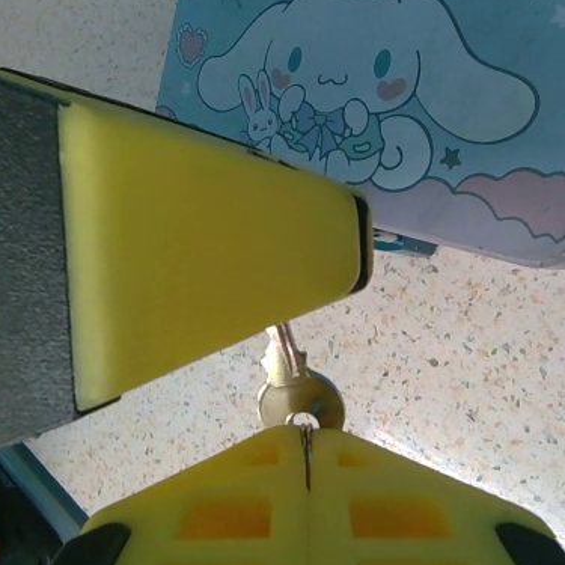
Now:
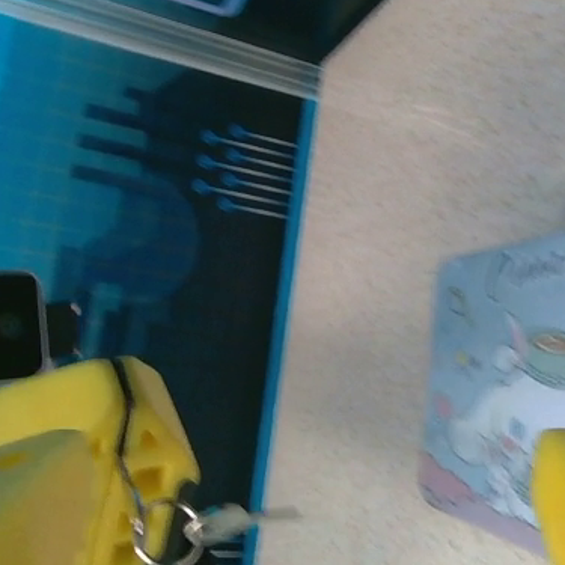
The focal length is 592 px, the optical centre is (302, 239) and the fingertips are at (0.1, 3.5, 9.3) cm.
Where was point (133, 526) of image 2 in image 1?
out of view
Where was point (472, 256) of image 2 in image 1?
out of view
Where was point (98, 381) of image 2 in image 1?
out of view
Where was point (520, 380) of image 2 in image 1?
out of view
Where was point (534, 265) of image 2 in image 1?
out of view
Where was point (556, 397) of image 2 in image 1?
[359, 10]
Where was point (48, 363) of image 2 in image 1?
out of view
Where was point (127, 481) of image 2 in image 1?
out of view
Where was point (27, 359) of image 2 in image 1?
out of view
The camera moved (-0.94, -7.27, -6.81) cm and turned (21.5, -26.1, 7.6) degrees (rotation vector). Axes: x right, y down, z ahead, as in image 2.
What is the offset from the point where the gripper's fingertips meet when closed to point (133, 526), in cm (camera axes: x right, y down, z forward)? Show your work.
Same point in image 1: out of view, so can't triangulate
Estimated depth ≈ 15.1 cm
Right of the camera = (x - centre x) * depth / focal length = (133 - 302) * 15.1 / 592 = -4.3 cm
Down from the camera = (y - centre y) * depth / focal length = (526 - 239) * 15.1 / 592 = 7.3 cm
Offset = (right, down, depth) - fingertips = (-4.3, 7.3, 15.1) - (0.1, 3.5, 9.3) = (-4.4, 3.8, 5.8) cm
Is that point where the fingertips would close? no
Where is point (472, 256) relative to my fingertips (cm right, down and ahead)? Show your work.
Same point in image 1: out of view, so can't triangulate
Estimated depth ≈ 30.2 cm
Right of the camera = (x - centre x) * depth / focal length = (472 - 302) * 30.2 / 592 = 8.7 cm
Down from the camera = (y - centre y) * depth / focal length = (256 - 239) * 30.2 / 592 = 0.9 cm
Offset = (right, down, depth) - fingertips = (8.7, 0.9, 30.2) - (0.1, 3.5, 9.3) = (8.6, -2.6, 20.9) cm
Is that point where the fingertips would close? no
